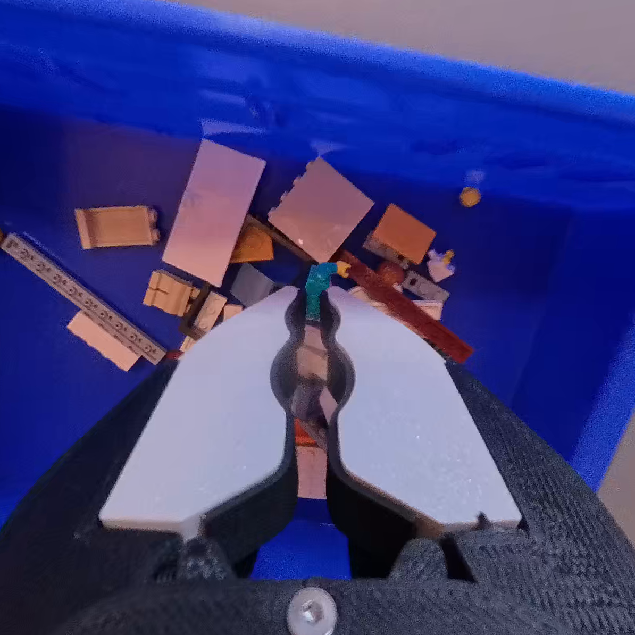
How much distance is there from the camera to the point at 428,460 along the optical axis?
0.073 metres

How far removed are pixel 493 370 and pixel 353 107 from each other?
0.491ft

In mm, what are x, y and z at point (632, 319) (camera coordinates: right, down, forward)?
(112, 1, 153)

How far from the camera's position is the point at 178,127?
0.159 meters

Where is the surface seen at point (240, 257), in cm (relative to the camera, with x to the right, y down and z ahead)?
(-3.3, -2.6, 18.5)

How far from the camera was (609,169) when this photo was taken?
0.117 metres

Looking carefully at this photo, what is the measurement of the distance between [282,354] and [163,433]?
0.031 meters

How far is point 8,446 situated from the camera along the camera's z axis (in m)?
0.211

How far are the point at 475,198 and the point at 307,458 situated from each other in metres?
0.141

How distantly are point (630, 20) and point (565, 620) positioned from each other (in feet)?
0.687

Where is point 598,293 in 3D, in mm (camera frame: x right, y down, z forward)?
(110, -9, 170)

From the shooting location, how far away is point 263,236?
183mm

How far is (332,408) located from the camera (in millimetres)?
195

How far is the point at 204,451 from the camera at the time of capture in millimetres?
74

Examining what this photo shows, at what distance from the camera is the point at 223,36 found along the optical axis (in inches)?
3.03

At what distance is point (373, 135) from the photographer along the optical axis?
4.87 inches
